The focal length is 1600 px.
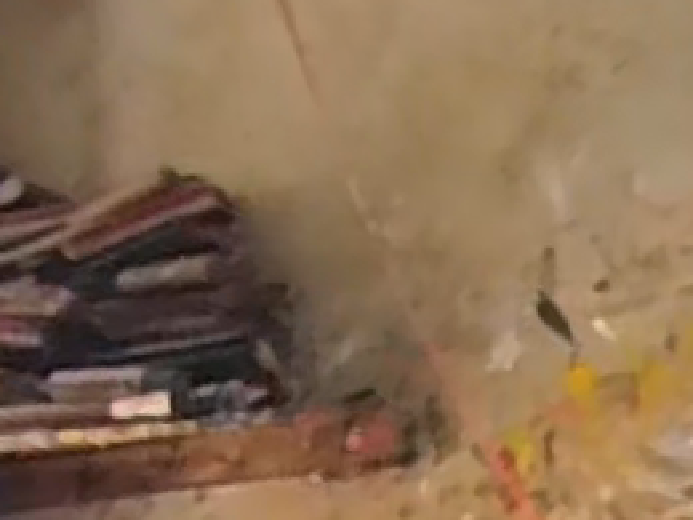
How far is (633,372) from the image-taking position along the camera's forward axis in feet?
4.39

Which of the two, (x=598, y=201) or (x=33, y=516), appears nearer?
(x=598, y=201)

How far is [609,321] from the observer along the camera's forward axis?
1352mm

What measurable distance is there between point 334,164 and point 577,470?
36.5 cm

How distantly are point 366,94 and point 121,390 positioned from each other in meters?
0.40

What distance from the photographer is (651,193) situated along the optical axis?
1383mm

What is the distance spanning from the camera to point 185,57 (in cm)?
158.4

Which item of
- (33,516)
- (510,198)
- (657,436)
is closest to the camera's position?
(657,436)

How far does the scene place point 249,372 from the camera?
1.31 m

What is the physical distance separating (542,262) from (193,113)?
1.294 ft

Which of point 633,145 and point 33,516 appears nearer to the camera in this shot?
point 633,145

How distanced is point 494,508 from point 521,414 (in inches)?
3.43

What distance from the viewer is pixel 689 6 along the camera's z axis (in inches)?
54.85

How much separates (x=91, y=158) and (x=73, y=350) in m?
0.34

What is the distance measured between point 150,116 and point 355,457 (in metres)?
0.41

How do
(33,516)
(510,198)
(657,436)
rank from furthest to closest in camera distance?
(33,516) → (510,198) → (657,436)

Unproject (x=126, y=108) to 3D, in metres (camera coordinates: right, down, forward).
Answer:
(-0.220, -0.152, 1.605)

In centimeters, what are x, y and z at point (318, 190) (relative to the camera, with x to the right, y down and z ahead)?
(-2.6, -6.4, 149.0)

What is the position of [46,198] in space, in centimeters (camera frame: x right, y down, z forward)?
(-29.6, -6.1, 157.9)

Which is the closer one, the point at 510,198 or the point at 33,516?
the point at 510,198

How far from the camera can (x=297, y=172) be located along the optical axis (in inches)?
59.46

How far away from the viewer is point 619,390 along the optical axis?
1348 millimetres

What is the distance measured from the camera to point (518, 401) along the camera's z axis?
4.490 feet
